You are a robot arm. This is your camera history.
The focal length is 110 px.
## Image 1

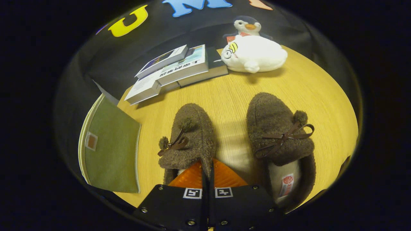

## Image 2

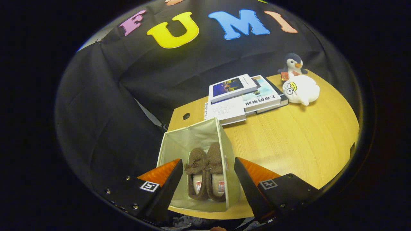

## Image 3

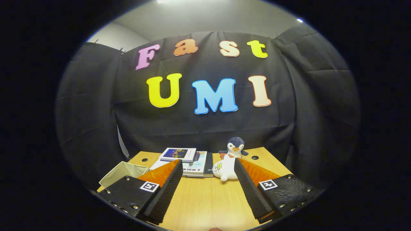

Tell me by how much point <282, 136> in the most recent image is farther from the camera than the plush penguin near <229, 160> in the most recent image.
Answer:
Roughly 23.2 cm farther from the camera.
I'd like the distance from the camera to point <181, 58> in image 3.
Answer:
The camera is 76.0 cm from point <181, 58> in image 3.
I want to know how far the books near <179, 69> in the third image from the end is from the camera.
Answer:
Approximately 26.1 cm.
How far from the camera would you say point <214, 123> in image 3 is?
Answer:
I'd estimate 84.9 cm.
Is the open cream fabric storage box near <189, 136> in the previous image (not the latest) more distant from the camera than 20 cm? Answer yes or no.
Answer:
Yes.
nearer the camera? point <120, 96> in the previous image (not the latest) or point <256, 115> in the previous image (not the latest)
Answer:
Point <256, 115> in the previous image (not the latest) is nearer the lens.
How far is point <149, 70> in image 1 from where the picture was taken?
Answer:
Depth: 32.5 cm.
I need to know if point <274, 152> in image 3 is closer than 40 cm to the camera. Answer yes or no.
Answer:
No.
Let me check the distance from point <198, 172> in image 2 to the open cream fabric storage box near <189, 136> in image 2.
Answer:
They're about 15.3 cm apart.
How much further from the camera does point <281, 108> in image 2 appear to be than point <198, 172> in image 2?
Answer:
5.9 cm behind.
